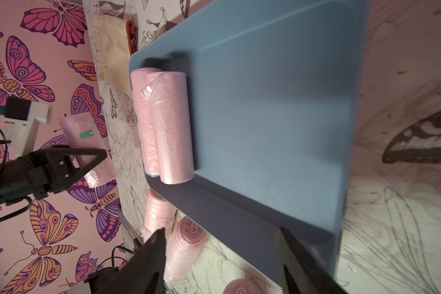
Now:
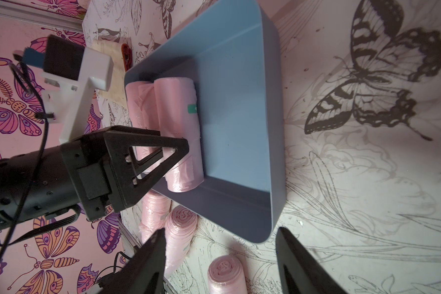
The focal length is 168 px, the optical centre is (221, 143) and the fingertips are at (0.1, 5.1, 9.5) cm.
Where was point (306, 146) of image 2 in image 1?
[381, 179]
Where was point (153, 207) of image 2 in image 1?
[158, 212]
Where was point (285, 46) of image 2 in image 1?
[370, 34]
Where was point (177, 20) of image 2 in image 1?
out of view
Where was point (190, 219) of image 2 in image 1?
[201, 234]
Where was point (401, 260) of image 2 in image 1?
out of view
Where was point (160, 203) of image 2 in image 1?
[165, 209]
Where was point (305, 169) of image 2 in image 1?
[374, 209]
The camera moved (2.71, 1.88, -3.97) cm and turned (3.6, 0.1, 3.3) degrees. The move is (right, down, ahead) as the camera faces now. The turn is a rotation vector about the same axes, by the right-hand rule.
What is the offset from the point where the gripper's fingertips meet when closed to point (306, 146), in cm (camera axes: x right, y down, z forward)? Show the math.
In image 1: (381, 179)
Lens distortion: small
Corrected for the turn = (381, 179) rotated by (-3.6, -0.1, -3.3) degrees = (385, 181)
Shift in x = 385 - 306 = 79 px
Pixels from centre = 385 - 221 = 164 px
Depth = (focal length * move right - pixels from centre * move ahead) / shift = (168 * 2.71 - 164 * (-3.97)) / 79 = (455.28 - (-651.08)) / 79 = 1106.36 / 79 = 14.0 cm
Right of the camera = (x - centre x) * depth / focal length = (306 - 221) * 14.0 / 168 = 7.1 cm
Down from the camera = (y - centre y) * depth / focal length = (146 - 143) * 14.0 / 168 = 0.2 cm
From the fingertips = (right, down, depth) - fingertips = (7.1, 0.2, 14.0) - (0.1, 5.1, 9.5) = (7.0, -4.9, 4.5) cm
Between the fingers? no
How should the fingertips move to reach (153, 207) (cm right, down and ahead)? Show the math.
In image 1: (158, 212)
Lens distortion: small
Corrected for the turn = (158, 212) rotated by (-3.6, -0.1, -3.3) degrees = (160, 228)
Shift in y = 228 - 207 = 21 px
Pixels from centre = 228 - 143 = 85 px
Depth = (focal length * move down - pixels from centre * move ahead) / shift = (168 * 1.88 - 85 * (-3.97)) / 21 = (315.84 - (-337.45)) / 21 = 653.29 / 21 = 31.1 cm
Right of the camera ≈ -12.5 cm
Down from the camera ≈ 11.0 cm
From the fingertips = (right, down, depth) - fingertips = (-12.5, 11.0, 31.1) - (0.1, 5.1, 9.5) = (-12.6, 5.9, 21.6) cm
Between the fingers? no
